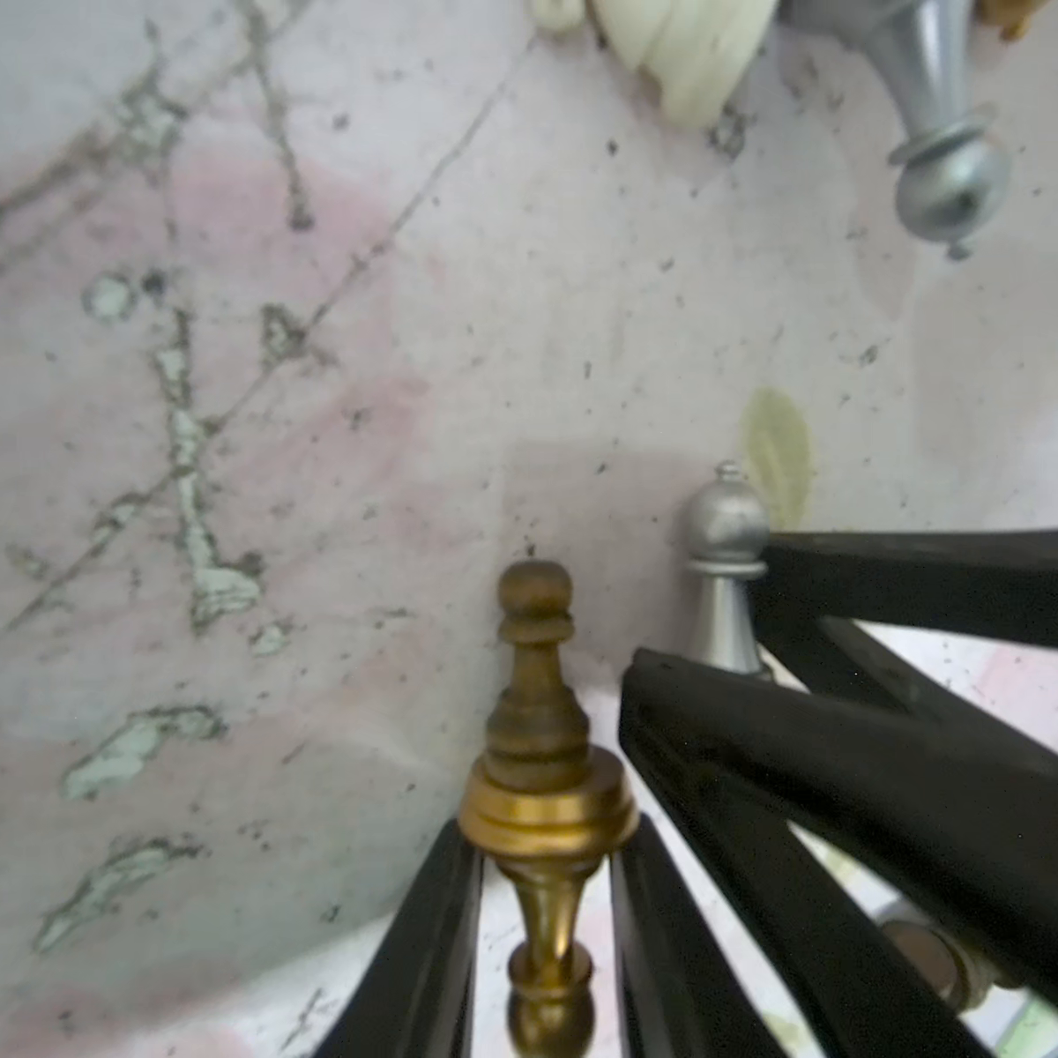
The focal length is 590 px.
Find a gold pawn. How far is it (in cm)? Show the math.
Location: (549, 813)
Edges: (462, 830), (629, 790)
Apparent size = √((629 - 462)² + (830 - 790)²) = 172 px
Physical size ≈ 2.3 cm
Distance = focal length · physical size / apparent size = 590 · 2.3 / 172 = 7.9 cm
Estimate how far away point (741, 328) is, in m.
0.093
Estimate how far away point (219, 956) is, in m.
0.086
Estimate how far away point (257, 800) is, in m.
0.083
